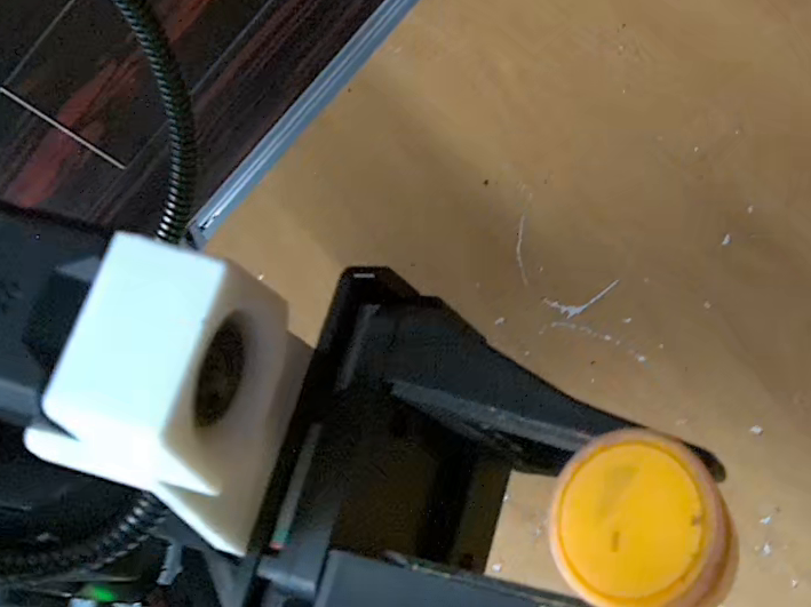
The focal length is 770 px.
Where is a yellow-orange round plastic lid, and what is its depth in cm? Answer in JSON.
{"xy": [630, 516], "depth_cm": 14.6}
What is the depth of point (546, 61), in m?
0.547
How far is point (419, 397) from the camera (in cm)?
18.8
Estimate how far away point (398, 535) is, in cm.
19.9
